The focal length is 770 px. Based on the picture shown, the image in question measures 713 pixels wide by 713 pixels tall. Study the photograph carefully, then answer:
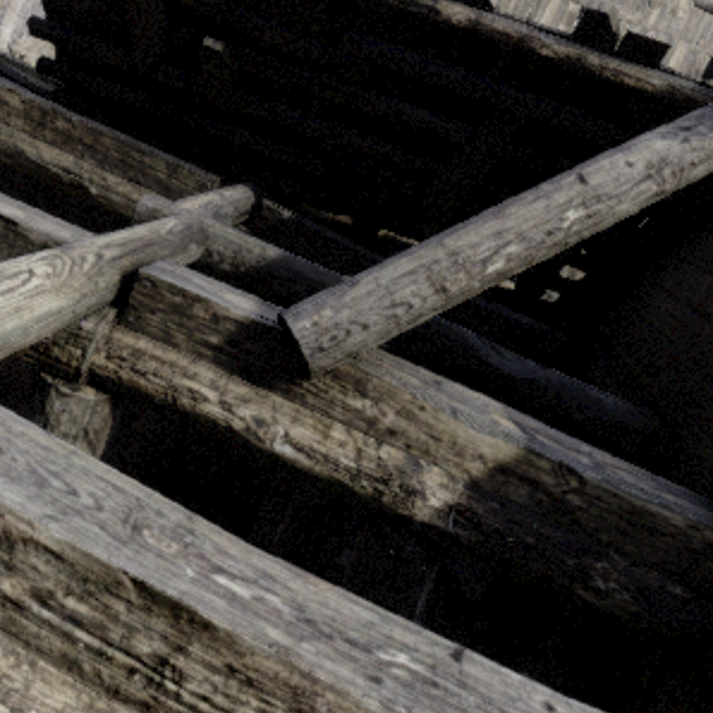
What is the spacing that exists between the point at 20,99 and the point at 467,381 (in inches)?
232

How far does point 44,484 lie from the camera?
97.3 inches

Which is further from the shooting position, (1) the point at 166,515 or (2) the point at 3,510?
(1) the point at 166,515

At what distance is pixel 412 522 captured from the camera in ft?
16.0

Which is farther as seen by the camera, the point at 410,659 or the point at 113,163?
the point at 113,163

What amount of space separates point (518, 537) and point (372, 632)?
239 cm

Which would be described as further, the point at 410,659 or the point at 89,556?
the point at 410,659

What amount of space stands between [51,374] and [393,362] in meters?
2.16

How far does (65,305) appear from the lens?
3.93m

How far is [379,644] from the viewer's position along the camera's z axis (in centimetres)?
259

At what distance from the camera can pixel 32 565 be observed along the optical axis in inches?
93.5

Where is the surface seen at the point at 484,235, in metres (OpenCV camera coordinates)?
(0.80, -0.79, 4.73)

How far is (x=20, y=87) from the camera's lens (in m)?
8.49

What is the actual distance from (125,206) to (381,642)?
7.01 meters

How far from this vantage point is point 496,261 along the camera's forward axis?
4.74m

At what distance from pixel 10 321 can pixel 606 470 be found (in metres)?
3.56

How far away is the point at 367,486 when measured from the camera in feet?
15.8

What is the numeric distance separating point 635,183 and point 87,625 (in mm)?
4182

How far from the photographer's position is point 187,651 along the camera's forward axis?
239cm

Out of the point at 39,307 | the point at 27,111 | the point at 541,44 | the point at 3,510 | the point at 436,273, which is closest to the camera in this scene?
the point at 3,510

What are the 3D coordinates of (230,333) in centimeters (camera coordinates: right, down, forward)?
(-77, -18, 473)

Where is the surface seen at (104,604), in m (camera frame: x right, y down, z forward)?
(-0.73, 0.69, 2.38)

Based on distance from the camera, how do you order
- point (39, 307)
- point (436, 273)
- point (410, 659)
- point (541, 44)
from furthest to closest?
point (541, 44) → point (436, 273) → point (39, 307) → point (410, 659)
